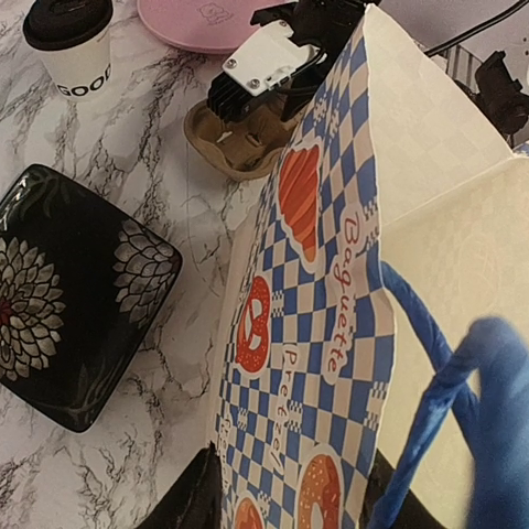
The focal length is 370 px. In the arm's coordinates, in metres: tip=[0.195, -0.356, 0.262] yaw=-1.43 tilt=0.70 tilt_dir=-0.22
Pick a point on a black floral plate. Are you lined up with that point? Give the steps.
Black floral plate: pixel (47, 293)
Spot straight below the gripper: (214, 388)
Offset right in the image ≈ -0.160 m
Offset up in the image ≈ 0.079 m
Image right, in the arm's axes = (cos(yaw), sin(yaw)) = (cos(-1.43), sin(-1.43)) = (0.140, -0.990)
Image up, in the arm's axes = (-sin(yaw), cos(yaw)) = (0.990, 0.140)
Move = offset right * image right + offset up * image up = -0.160 * (0.140, -0.990) + 0.079 * (0.990, 0.140) = (0.056, 0.169) m
Goal = tip + move = (0.195, -0.356) + (0.056, 0.169) = (0.251, -0.187) m
Length of the move = sqrt(0.056^2 + 0.169^2) = 0.178 m
Lined up (within 0.02 m)? 0.178 >= 0.02, so no
